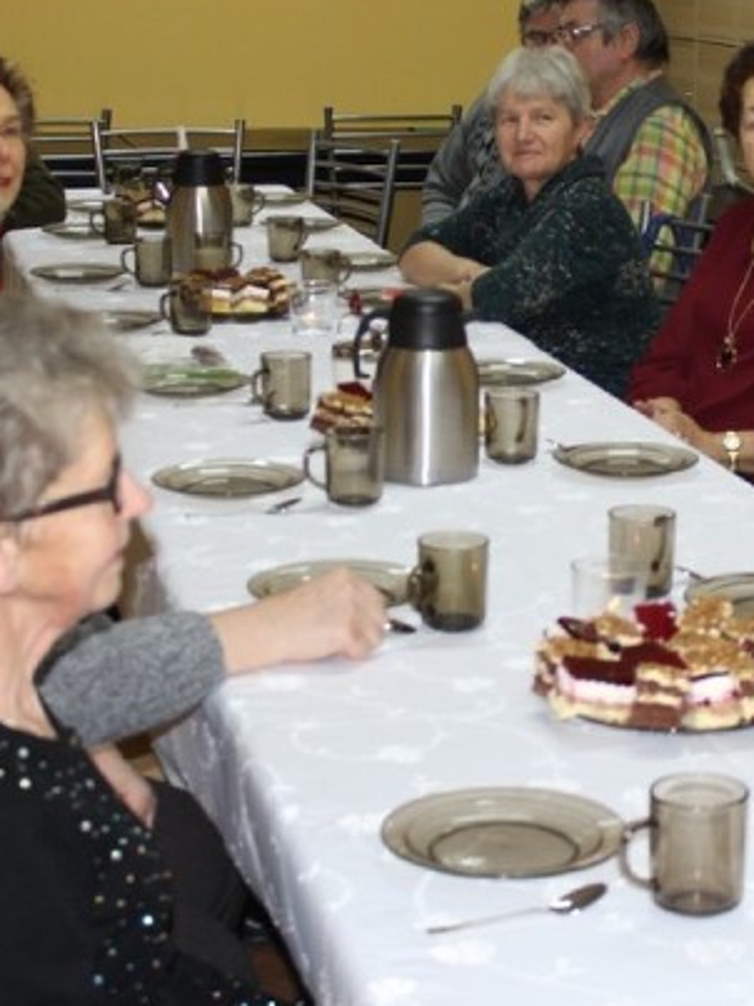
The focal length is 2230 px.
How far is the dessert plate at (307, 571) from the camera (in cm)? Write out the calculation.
Opposite edges: (247, 580), (411, 588)
Real size across the line of sight ~ 16.9 cm
Apparent size = sqrt((411 - 247)**2 + (588 - 580)**2) = 164 px
Depth = focal length * real size / apparent size = 2230 * 16.9 / 164 = 229.8 cm
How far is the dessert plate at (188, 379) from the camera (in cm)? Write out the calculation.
Opposite edges: (141, 379), (249, 379)
Real size across the line of sight ~ 16.2 cm
Apparent size = 249 - 141 = 108 px
Depth = focal length * real size / apparent size = 2230 * 16.2 / 108 = 334.5 cm
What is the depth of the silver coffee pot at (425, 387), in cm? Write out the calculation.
Opposite edges: (400, 290), (443, 486)
Real size across the line of sight ~ 24.8 cm
Apparent size = sqrt((443 - 400)**2 + (486 - 290)**2) = 201 px
Depth = focal length * real size / apparent size = 2230 * 24.8 / 201 = 275.1 cm
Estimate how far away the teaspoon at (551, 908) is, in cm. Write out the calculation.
Opposite edges: (428, 935), (608, 886)
Real size across the line of sight ~ 13.0 cm
Apparent size = sqrt((608 - 428)**2 + (935 - 886)**2) = 187 px
Depth = focal length * real size / apparent size = 2230 * 13.0 / 187 = 155.0 cm
